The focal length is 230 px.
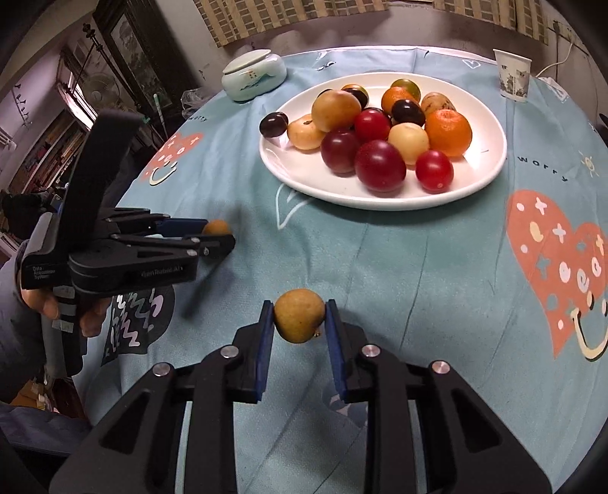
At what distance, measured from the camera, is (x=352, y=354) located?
0.078m

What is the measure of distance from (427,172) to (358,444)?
0.606 feet

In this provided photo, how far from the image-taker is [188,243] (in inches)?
5.98

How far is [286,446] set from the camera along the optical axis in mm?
108

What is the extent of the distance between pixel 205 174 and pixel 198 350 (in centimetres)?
21.9

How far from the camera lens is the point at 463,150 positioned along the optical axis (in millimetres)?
153

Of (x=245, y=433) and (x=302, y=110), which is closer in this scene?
(x=245, y=433)

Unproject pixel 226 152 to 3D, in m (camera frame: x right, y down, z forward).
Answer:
(-0.103, -0.131, 0.291)

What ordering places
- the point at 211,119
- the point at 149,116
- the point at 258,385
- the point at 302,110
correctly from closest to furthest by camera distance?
the point at 258,385 < the point at 302,110 < the point at 211,119 < the point at 149,116

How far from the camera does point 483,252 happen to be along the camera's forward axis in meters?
0.127

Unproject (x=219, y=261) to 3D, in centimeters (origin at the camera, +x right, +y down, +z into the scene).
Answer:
(-7.2, 1.1, 19.8)

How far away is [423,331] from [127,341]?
0.261m

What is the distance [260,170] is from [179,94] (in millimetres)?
1501

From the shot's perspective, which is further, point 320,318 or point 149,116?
point 149,116

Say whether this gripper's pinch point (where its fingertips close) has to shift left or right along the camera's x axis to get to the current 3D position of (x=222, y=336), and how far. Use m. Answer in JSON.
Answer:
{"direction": "left", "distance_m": 0.061}

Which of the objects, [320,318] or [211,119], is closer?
[320,318]

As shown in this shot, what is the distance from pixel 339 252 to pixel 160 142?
1.929 metres

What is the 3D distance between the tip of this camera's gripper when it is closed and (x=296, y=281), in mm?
39

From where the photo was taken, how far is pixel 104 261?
3.48 inches

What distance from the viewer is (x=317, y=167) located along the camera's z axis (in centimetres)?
21.0

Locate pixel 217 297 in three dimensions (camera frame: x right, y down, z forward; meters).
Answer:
(-0.069, 0.040, 0.180)

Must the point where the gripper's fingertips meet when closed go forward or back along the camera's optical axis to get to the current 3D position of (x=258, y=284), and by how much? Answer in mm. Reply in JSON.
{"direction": "forward", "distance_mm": 45}

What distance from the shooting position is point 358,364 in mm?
73

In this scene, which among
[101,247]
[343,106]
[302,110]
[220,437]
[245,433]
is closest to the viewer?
[220,437]

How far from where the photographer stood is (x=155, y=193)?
0.305 meters

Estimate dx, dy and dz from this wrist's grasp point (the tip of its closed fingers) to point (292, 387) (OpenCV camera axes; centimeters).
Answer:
(-0.6, 5.1, 0.0)

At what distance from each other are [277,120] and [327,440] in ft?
0.865
